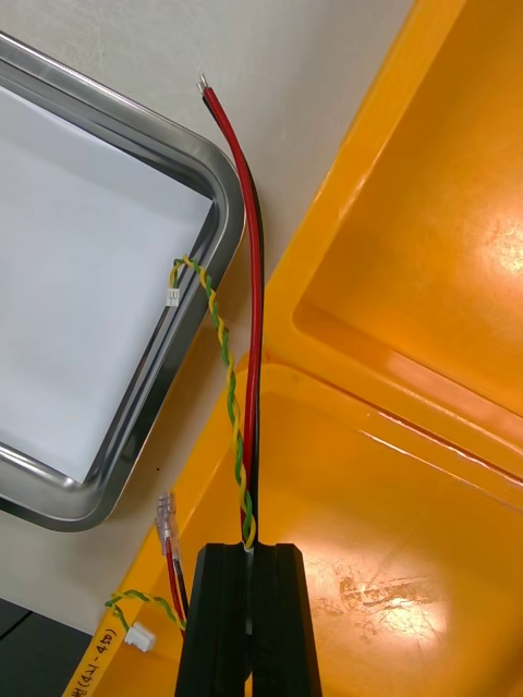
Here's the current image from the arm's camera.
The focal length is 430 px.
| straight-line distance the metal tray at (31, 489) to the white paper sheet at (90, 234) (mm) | 174 |
